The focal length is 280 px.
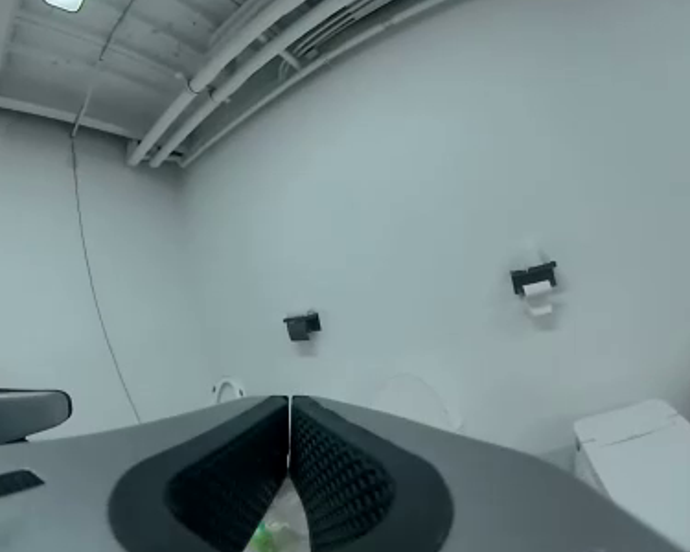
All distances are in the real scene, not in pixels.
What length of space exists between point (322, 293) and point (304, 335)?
246 millimetres

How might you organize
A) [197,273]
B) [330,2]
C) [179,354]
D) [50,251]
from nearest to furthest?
[330,2], [50,251], [179,354], [197,273]

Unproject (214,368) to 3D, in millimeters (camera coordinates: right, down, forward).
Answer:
(-991, 741, 1966)

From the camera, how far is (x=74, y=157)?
4.387ft

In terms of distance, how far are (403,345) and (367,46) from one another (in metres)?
1.585

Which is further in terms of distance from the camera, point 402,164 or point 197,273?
point 197,273

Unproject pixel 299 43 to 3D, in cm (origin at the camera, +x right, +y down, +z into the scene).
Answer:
(-20.7, -132.1, 128.4)

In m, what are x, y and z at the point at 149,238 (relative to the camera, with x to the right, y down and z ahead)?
(-1.478, -0.283, 1.795)

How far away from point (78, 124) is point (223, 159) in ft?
3.707

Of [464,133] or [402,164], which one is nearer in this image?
[464,133]

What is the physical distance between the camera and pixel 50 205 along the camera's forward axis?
118.5cm

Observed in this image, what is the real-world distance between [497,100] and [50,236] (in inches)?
102.55

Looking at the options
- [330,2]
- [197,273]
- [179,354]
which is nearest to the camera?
[330,2]

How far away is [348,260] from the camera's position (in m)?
1.423

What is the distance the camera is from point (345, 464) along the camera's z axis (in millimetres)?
77

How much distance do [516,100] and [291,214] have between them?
125.6cm

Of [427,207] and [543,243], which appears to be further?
[427,207]

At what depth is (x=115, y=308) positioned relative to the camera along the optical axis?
4.892ft

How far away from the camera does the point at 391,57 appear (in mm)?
1247

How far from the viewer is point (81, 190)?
4.531 ft

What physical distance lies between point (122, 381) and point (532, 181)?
8.224ft

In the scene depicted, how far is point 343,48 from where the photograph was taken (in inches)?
50.83

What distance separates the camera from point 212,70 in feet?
3.929
